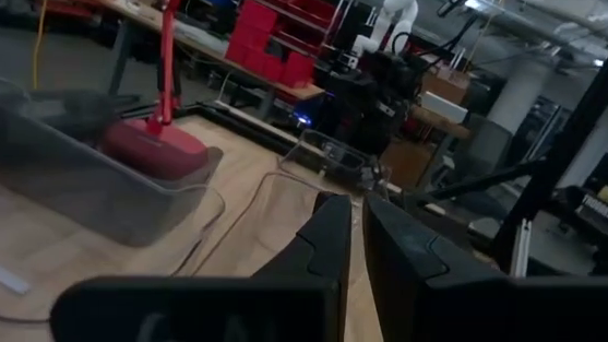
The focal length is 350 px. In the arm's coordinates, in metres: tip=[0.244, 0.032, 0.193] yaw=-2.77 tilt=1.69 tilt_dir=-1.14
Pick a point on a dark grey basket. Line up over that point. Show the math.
Dark grey basket: at (49, 165)
Spot straight below the gripper: below the image
Gap right in the image: about -0.225 m
Gap up in the image: about 0.211 m
Image right, in the arm's axes = (cos(yaw), sin(yaw)) = (cos(-2.77), sin(-2.77)) = (-0.932, -0.363)
Image up, in the arm's axes = (-sin(yaw), cos(yaw)) = (0.363, -0.932)
Move = gap right * image right + gap up * image up = -0.225 * (-0.932, -0.363) + 0.211 * (0.363, -0.932) = (0.286, -0.115) m
New position = tip + move = (0.244, 0.032) + (0.286, -0.115) = (0.530, -0.083) m
Distance to move = sqrt(0.286^2 + (-0.115)^2) = 0.308 m
Lined up before the move (within 0.02 m)? 0.308 >= 0.02, so no
